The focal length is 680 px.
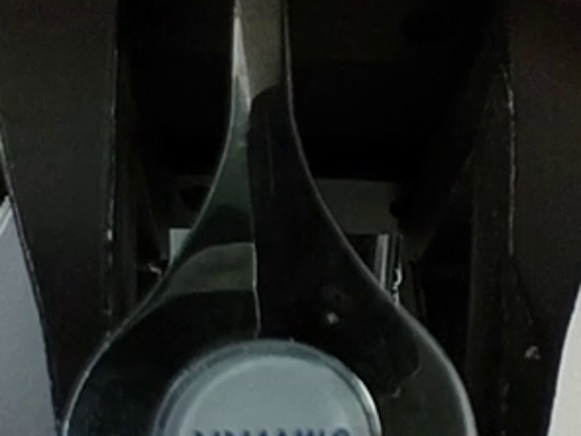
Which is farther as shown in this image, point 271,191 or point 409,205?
point 409,205

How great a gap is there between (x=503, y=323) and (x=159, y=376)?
3.8 centimetres

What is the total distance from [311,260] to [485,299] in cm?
2.4

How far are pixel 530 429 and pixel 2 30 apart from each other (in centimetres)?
7.7

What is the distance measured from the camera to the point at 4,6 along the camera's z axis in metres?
0.075

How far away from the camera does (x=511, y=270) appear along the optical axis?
73 millimetres

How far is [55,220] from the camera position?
71mm

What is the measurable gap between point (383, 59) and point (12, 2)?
0.163 feet

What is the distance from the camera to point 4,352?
2.123ft

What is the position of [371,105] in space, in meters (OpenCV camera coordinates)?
(0.012, -0.017, 0.102)

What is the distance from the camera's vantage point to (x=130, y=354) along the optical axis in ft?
0.200

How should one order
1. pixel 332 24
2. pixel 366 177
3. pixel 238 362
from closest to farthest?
pixel 238 362 < pixel 332 24 < pixel 366 177

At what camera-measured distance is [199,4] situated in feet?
0.279

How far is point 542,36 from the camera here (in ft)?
0.255

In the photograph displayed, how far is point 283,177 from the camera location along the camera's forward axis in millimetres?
67

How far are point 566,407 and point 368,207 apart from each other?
346 millimetres

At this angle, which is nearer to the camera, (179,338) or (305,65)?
(179,338)

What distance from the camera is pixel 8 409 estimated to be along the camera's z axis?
584 mm

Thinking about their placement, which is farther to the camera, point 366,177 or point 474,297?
point 366,177

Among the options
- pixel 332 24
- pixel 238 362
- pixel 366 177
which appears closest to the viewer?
pixel 238 362

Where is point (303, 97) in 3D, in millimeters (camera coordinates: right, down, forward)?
(2, -18, 101)

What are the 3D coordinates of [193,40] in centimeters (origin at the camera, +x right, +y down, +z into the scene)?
(-1.3, -2.5, 9.0)
